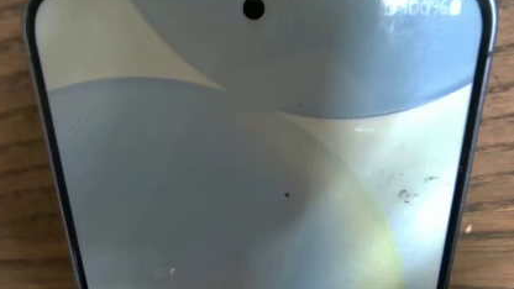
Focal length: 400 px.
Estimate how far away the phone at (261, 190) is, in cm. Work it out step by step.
Physical span ≈ 7.6 cm
Edges: (59, 194), (464, 186)
Span in the image = sqrt((464 - 59)^2 + (194 - 186)^2) = 405 px
Depth = focal length * physical span / span in the image = 400 * 7.6 / 405 = 7.5 cm
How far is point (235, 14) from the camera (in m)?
0.064
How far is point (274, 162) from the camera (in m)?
0.073
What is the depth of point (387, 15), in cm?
6.4
